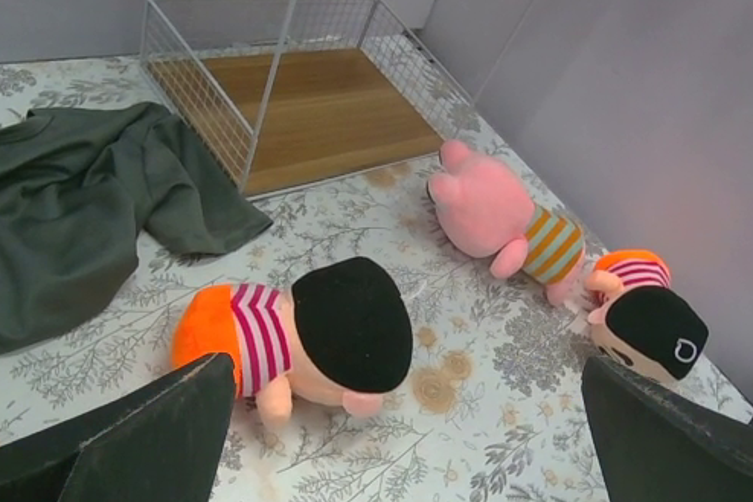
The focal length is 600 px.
The pink-striped shirt at (264, 345), relative to the gripper: left side or right side?
Answer: Easy: left.
what's the forward distance to the dark grey garment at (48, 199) from the fingertips along the approach axis
Answer: About 10.5 inches, forward only.
How far left or right of the fingertips is the dark grey garment?
Answer: Roughly 11.2 inches left for the dark grey garment.
How far should the end effector advance along its axis to be level with the pink-striped shirt at (264, 345)?
Answer: 6.0 inches along the approach axis.
